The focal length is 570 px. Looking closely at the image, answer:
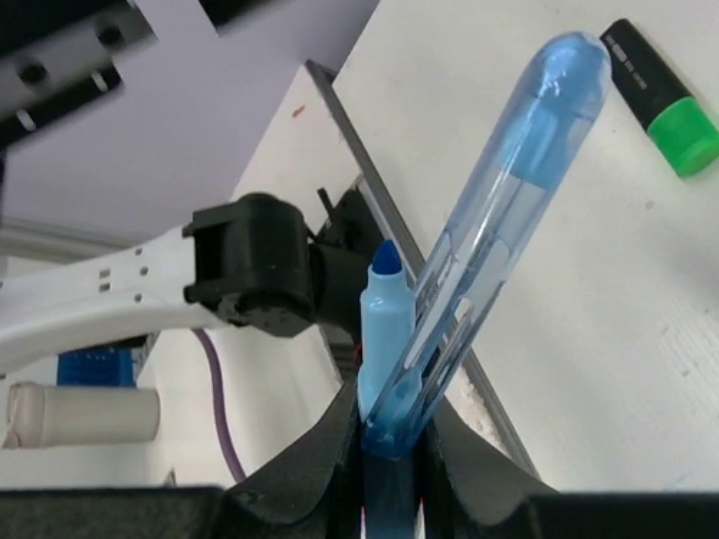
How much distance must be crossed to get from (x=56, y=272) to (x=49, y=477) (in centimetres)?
222.8

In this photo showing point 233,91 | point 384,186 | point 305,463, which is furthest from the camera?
point 233,91

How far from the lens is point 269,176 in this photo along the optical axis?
0.657 m

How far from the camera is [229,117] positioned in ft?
2.141

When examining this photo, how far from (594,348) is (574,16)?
0.692ft

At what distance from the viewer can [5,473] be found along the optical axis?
2.143 metres

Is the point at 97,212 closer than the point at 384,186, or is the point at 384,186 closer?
the point at 384,186

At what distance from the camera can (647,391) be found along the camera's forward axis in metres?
0.278

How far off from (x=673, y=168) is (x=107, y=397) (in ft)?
2.552

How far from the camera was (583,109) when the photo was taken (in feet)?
0.262

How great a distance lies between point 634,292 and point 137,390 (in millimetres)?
753

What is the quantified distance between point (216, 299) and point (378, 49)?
11.89 inches

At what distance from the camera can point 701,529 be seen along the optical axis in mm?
30

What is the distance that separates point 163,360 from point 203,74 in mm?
443

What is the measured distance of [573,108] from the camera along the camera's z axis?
0.080 m

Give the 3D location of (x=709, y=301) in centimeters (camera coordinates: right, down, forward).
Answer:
(17.0, 1.5, 26.2)

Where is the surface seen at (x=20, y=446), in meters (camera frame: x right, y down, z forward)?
(-0.438, 0.230, 0.744)

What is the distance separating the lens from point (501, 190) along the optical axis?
8.5 centimetres

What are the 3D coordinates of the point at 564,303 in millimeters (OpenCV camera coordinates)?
(122, 20, 328)

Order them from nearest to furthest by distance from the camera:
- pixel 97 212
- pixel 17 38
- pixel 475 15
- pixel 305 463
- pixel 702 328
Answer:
1. pixel 305 463
2. pixel 17 38
3. pixel 702 328
4. pixel 475 15
5. pixel 97 212

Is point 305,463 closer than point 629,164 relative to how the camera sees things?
Yes

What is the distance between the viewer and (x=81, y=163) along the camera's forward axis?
0.641 m

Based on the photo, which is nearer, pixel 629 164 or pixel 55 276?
pixel 629 164
